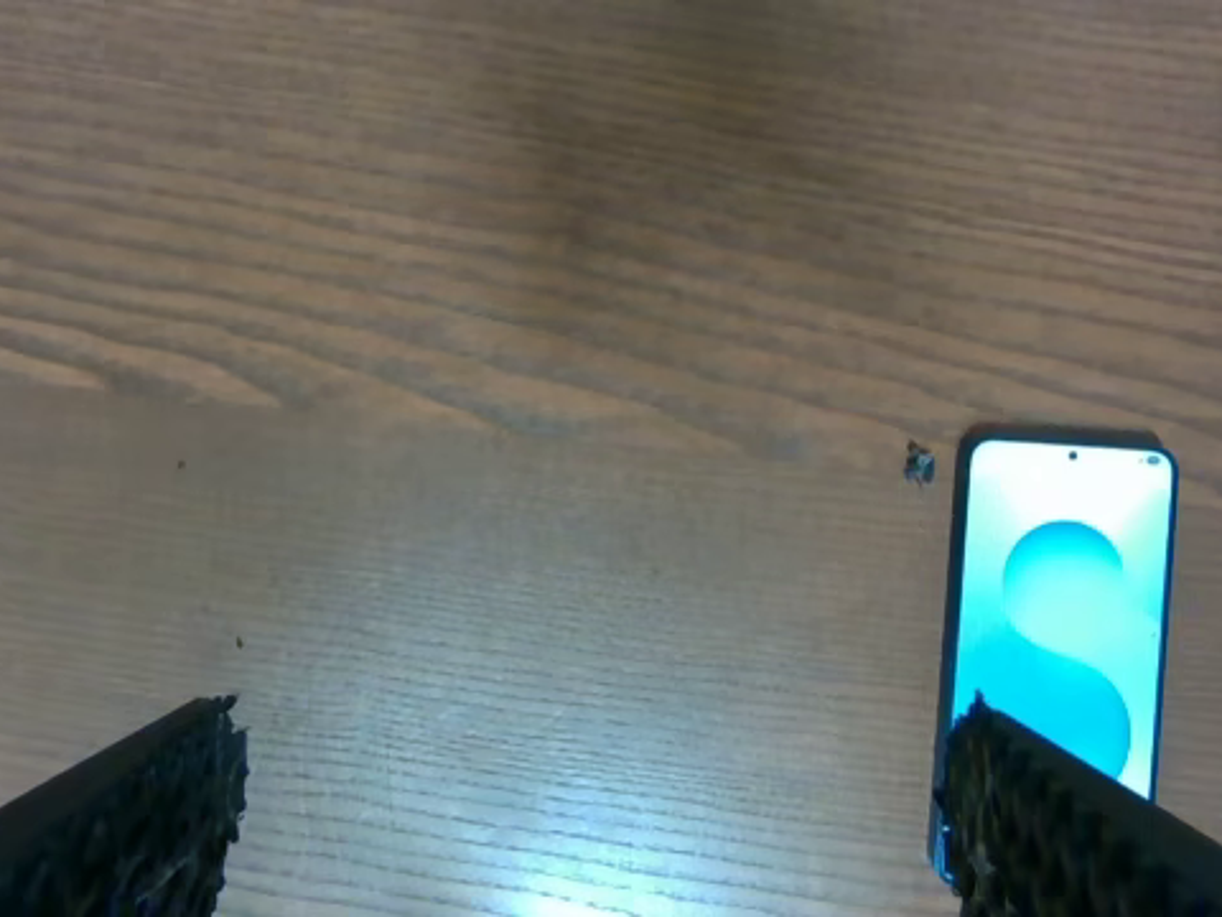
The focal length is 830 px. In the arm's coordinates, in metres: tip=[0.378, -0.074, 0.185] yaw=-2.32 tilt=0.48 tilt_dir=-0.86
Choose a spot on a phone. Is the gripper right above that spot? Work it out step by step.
Phone: pixel (1065, 487)
Where the gripper would land: (564, 570)
Offset right in the picture ≈ 0.172 m
Offset up in the picture ≈ 0.031 m
Picture right, in the arm's axes = (cos(yaw), sin(yaw)) = (cos(-2.32), sin(-2.32)) = (-0.681, -0.732)
Picture up, in the arm's axes = (-sin(yaw), cos(yaw)) = (0.732, -0.681)
Move = offset right × picture right + offset up × picture up = 0.172 × (-0.681, -0.732) + 0.031 × (0.732, -0.681) = (-0.094, -0.147) m
Goal = tip + move = (0.378, -0.074) + (-0.094, -0.147) = (0.284, -0.221) m
Length of the move = √((-0.094)² + (-0.147)²) = 0.174 m
Lined up (within 0.02 m)? 0.174 ≥ 0.02, so no
